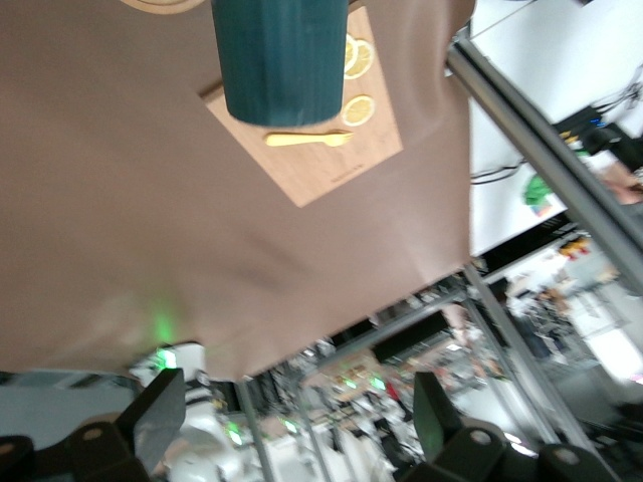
Input: Distance between end-effector fingertips and the cup @ x=281, y=54?
Output: approximately 16.5 centimeters
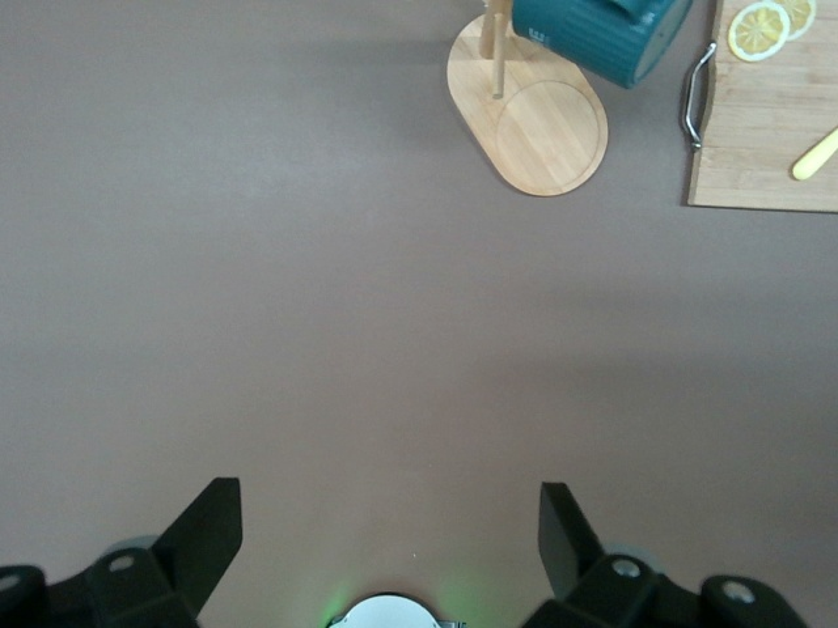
Input: Distance between end-effector fingertips and the cup @ x=595, y=33?
Output: approximately 32.4 centimeters
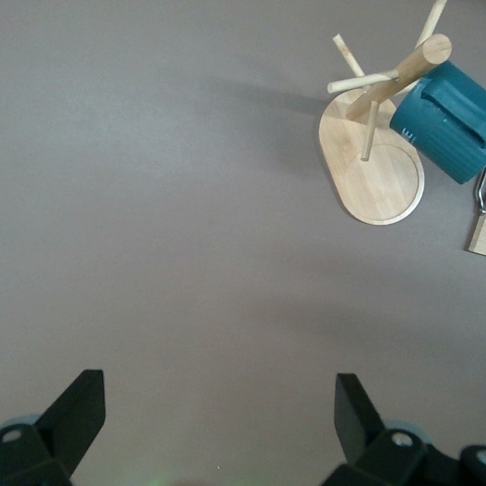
Input: Distance between end-effector fingertips and the cup @ x=455, y=122?
Output: approximately 33.2 centimeters
